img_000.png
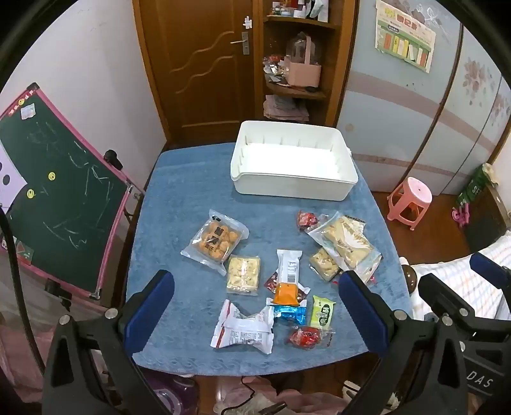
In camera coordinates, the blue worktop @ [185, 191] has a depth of 52.0 cm.
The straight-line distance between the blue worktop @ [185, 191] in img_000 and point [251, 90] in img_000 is 120.3 cm.
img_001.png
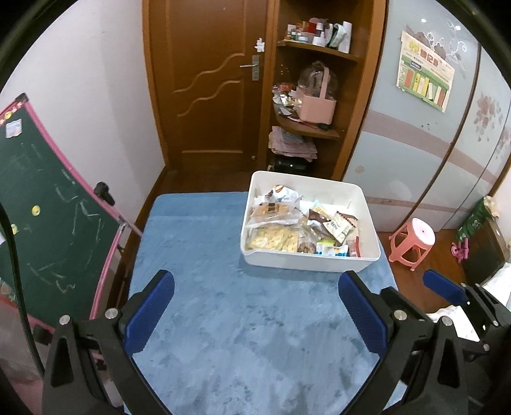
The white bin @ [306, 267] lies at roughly 40.4 cm from the camera.
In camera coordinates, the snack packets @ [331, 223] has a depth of 44.3 cm.
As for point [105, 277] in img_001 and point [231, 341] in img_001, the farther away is point [105, 277] in img_001.
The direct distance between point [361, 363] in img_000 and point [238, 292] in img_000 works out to 96.8 cm.
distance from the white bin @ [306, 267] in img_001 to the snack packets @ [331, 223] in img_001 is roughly 12.3 cm
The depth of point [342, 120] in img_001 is 75.2 cm.
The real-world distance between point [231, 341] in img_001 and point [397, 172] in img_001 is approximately 114.2 cm.
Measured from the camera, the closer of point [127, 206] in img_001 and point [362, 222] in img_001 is point [362, 222] in img_001.
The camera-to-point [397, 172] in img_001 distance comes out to 88.5 cm.
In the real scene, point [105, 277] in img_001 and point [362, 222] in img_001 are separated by 81.0 cm, point to point.
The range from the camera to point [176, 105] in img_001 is 121.4 cm.
